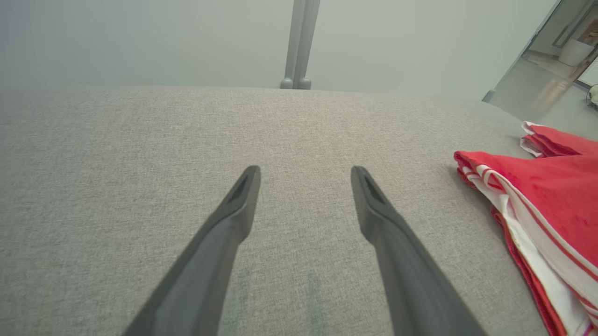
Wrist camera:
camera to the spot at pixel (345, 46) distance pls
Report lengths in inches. Approximately 26.1 inches.
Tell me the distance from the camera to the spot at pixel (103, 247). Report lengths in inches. Approximately 5.7 inches.
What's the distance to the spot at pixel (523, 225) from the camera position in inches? Approximately 7.8 inches.
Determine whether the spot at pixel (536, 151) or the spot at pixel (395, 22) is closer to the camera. The spot at pixel (536, 151).
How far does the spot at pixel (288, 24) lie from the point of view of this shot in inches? Approximately 22.7 inches.
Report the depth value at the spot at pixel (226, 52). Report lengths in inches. Approximately 22.9 inches.
